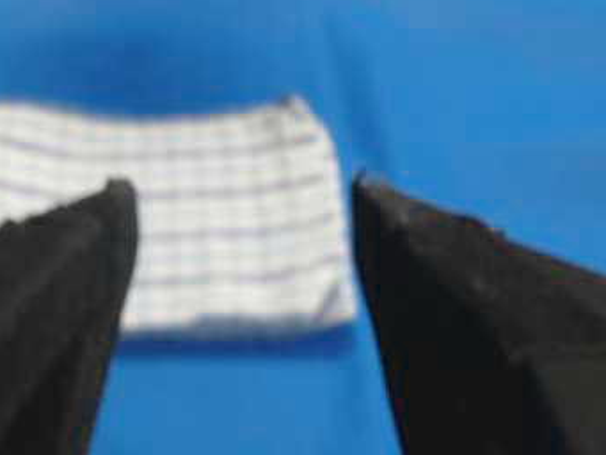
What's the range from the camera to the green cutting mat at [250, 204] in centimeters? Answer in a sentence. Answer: I can't tell, because I don't see any green cutting mat.
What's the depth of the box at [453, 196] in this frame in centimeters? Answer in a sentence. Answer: I can't spot any box.
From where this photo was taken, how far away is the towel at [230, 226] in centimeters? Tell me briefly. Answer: About 50.2cm from the camera.
